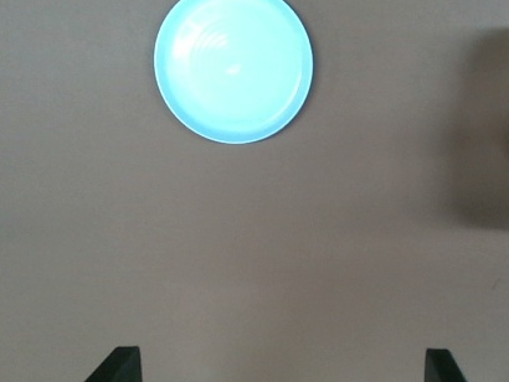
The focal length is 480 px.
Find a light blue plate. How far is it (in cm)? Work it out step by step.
Position in the image: (232, 62)
Edge pixels: (154, 62), (313, 62)
Size in pixels = 313 - 154 = 159 px
Real size ≈ 18.7 cm
Distance from the camera = focal length × real size / size in pixels = 480 × 18.7 / 159 = 56.5 cm
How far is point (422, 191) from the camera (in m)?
0.627
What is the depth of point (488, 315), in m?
0.674
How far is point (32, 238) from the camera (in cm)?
62.6
